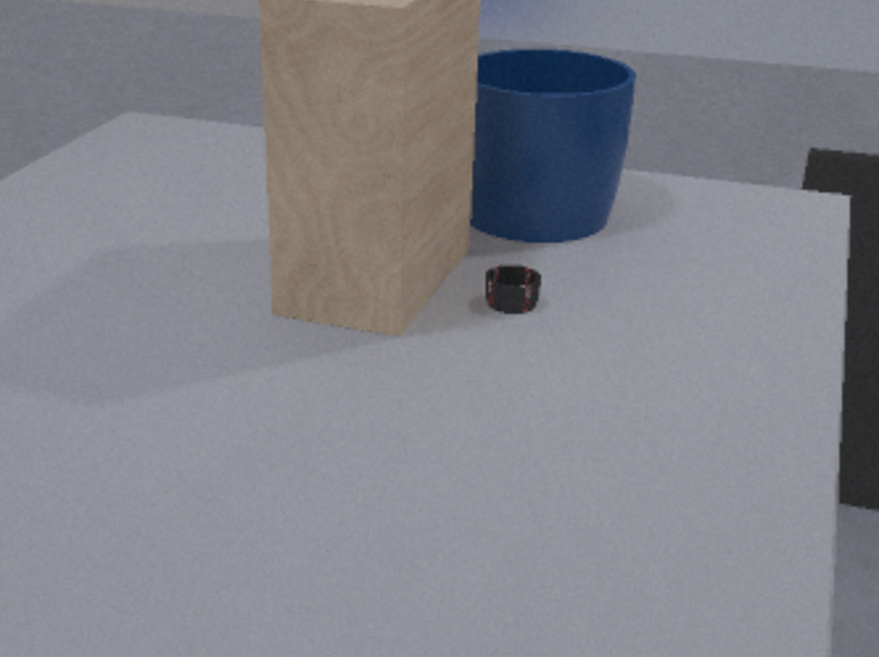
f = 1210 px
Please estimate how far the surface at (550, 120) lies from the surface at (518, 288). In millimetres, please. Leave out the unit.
136

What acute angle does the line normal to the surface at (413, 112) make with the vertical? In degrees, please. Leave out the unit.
90

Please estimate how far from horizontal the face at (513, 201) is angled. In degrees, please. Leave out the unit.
82

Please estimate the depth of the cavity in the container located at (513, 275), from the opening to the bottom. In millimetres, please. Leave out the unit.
15

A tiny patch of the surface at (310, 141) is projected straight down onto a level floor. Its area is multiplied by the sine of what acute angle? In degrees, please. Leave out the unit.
0

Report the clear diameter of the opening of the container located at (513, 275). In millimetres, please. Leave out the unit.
30

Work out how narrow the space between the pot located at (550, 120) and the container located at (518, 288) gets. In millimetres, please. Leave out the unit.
82

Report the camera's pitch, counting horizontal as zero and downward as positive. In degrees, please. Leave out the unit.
27

